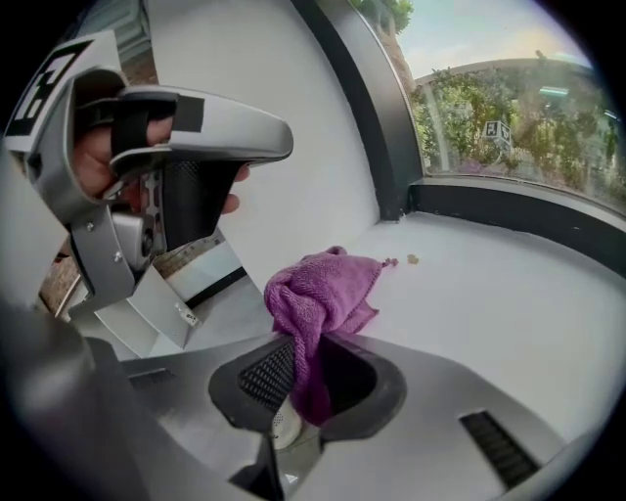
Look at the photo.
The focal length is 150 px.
Is it more than 200 millimetres from the camera to the cloth at pixel column 318, row 299? Reply YES or NO.
Answer:
NO
Tell me the distance between the camera and the spot at column 390, row 191. In mm, please. Number only.
Answer:
214
what depth is the spot at column 313, row 374 at
In mm, please. Number only.
Answer:
91
The cloth at pixel column 318, row 299 is how far from the spot at column 427, row 148, in mm? Number only.
Answer:
351
Tell me if the spot at column 252, row 265 is nearer to the camera than 300 millimetres. Reply YES or NO.
Answer:
YES
